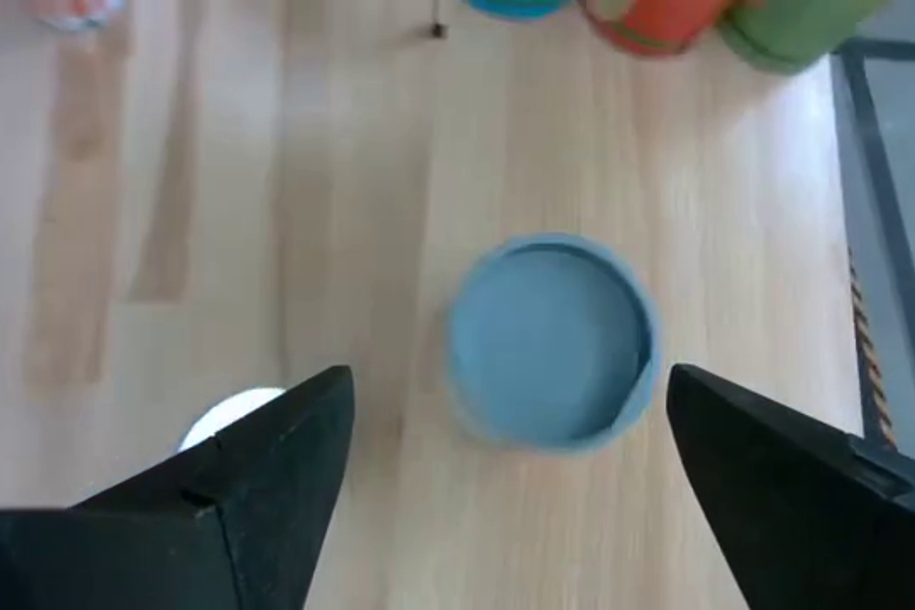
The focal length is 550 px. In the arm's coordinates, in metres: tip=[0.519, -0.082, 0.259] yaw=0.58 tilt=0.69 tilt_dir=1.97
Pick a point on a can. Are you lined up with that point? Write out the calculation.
Can: pixel (551, 366)
Going straight down, the gripper lands at: (485, 423)
Error right in the image ≈ 0.020 m
Error up in the image ≈ 0.017 m
Image right, in the arm's axes = (cos(yaw), sin(yaw)) = (cos(0.58), sin(0.58)) = (0.836, 0.548)
Image up, in the arm's axes = (-sin(yaw), cos(yaw)) = (-0.548, 0.836)
Move = error right × image right + error up × image up = 0.020 × (0.836, 0.548) + 0.017 × (-0.548, 0.836) = (0.007, 0.025) m
Goal = tip + move = (0.519, -0.082) + (0.007, 0.025) = (0.526, -0.057) m
Distance to move = √(0.007² + 0.025²) = 0.026 m
Lined up (within 0.02 m)? 0.026 ≥ 0.02, so no
